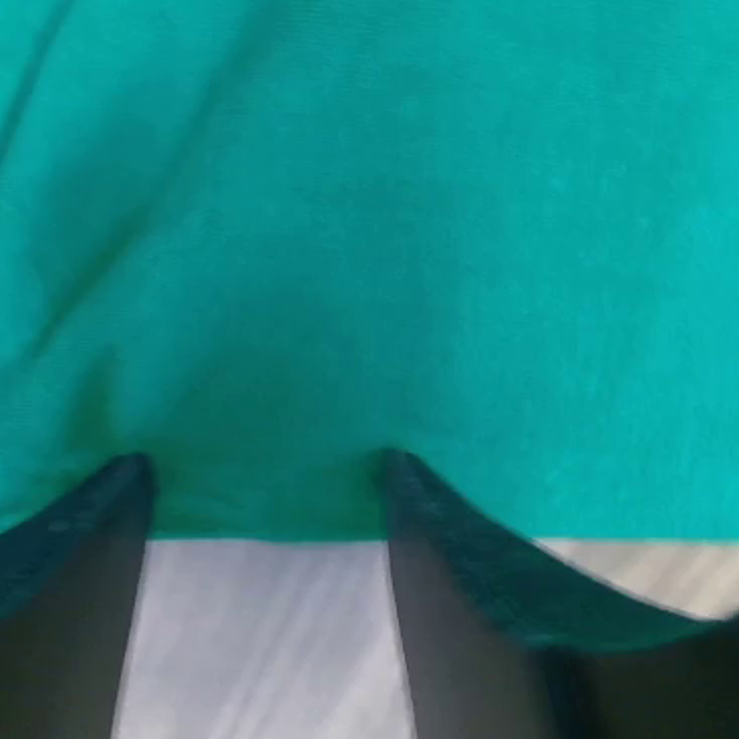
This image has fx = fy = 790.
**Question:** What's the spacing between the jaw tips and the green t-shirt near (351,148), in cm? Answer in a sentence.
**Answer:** From the end effector fingertips to the green t-shirt near (351,148) it is 6 cm.

